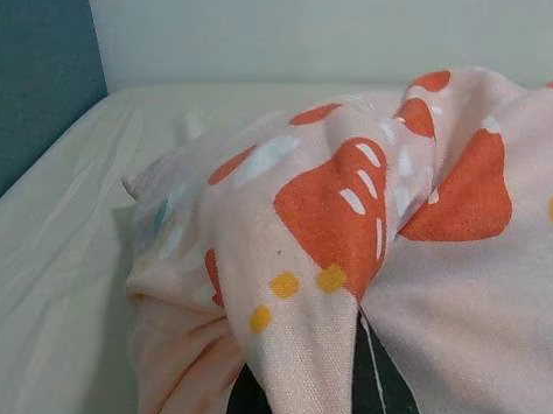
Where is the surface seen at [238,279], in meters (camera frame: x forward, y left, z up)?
(0.086, 0.007, -0.013)

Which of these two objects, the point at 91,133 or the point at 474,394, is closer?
the point at 474,394

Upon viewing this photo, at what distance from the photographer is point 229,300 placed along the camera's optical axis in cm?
8.6

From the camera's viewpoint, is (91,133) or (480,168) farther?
(91,133)

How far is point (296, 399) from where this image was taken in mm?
68

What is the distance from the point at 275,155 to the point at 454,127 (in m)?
0.065

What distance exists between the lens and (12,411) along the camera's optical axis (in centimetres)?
32.6

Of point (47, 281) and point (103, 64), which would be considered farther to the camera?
point (103, 64)

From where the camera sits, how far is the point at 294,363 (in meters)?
0.071

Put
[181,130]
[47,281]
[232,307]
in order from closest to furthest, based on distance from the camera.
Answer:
1. [232,307]
2. [47,281]
3. [181,130]

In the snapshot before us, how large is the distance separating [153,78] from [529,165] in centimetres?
83.0

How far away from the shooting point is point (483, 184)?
0.418 ft

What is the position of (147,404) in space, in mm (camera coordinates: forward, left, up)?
(173, 47, -72)

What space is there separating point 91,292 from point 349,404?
40.6 cm

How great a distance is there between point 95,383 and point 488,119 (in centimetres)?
31.9

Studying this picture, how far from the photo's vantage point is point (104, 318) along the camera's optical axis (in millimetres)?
400

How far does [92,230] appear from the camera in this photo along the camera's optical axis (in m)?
0.512

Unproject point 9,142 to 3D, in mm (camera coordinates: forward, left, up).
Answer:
(609, 339, 82)

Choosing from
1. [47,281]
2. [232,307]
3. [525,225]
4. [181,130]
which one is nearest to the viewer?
[232,307]

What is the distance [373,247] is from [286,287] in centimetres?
2.4

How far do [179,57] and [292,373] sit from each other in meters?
0.859

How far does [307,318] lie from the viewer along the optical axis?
0.245 ft

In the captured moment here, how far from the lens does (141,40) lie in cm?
84.5
